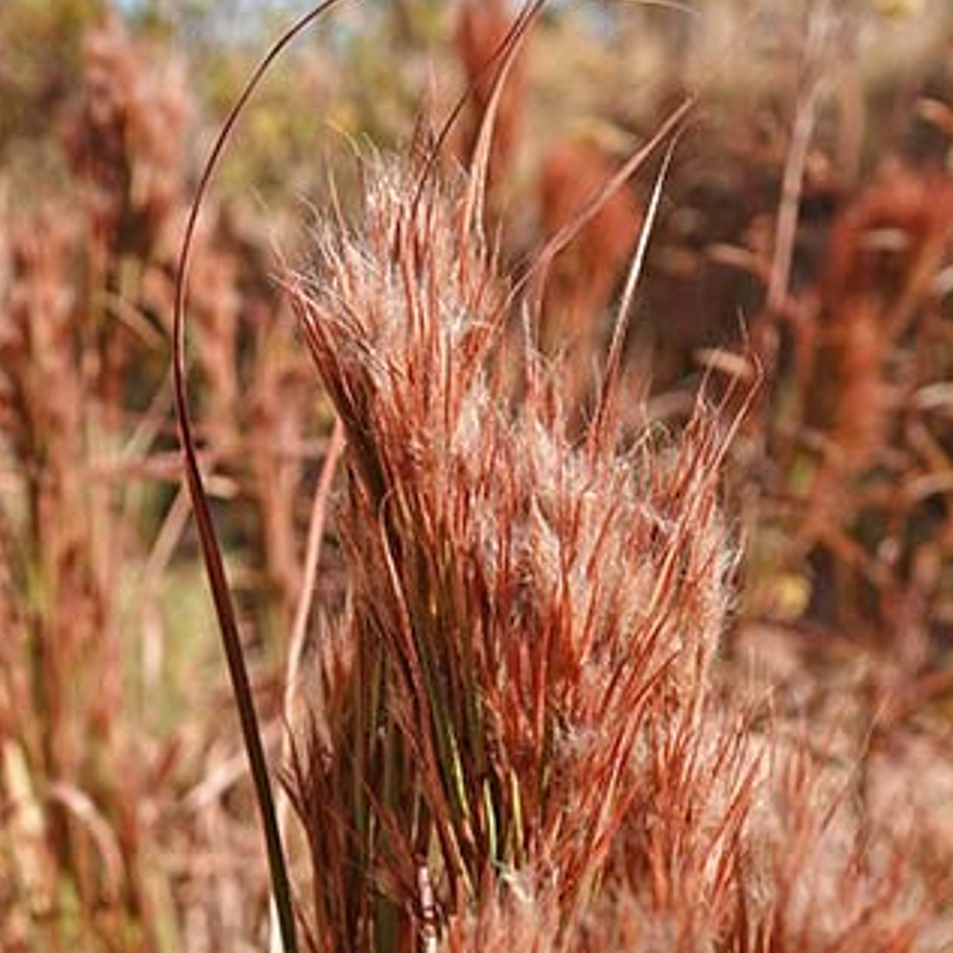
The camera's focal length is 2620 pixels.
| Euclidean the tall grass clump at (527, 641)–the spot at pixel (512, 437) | 5.0 cm |
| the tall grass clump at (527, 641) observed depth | 63.3 cm |
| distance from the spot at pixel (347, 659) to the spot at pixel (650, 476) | 9.5 cm |
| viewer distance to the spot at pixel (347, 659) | 68.6 cm |
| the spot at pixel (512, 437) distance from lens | 63.6 cm |
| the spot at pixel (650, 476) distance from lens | 66.1 cm |
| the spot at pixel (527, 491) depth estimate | 63.4 cm |
